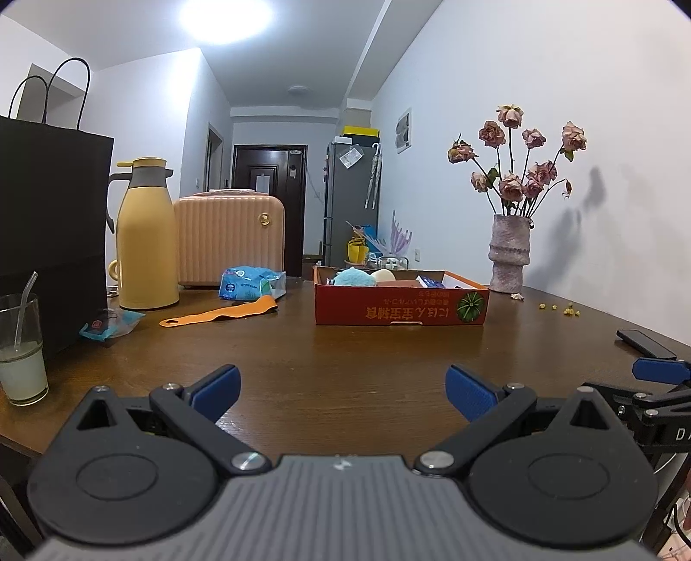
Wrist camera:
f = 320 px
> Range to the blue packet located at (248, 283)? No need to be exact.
about 68 cm
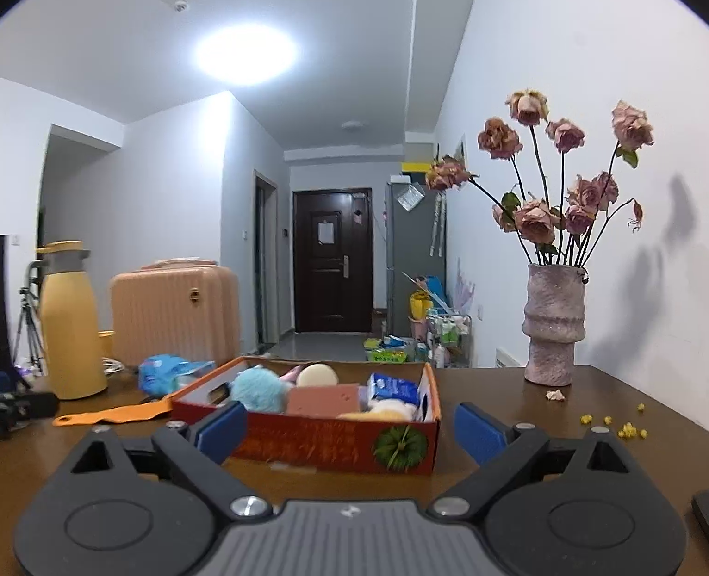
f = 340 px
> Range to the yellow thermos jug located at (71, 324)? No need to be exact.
about 49 cm
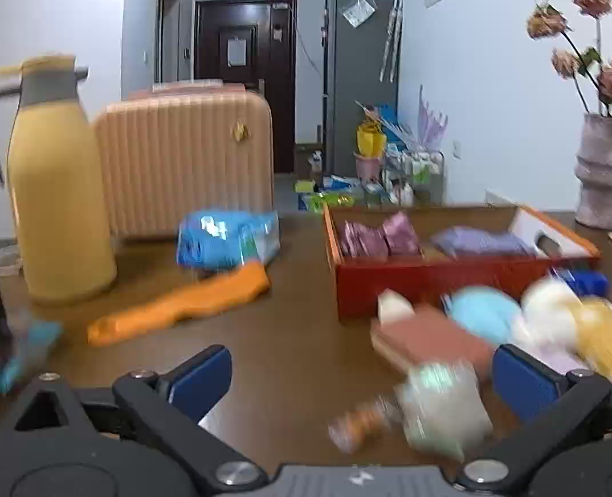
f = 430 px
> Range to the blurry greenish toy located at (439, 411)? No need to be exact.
about 25 cm
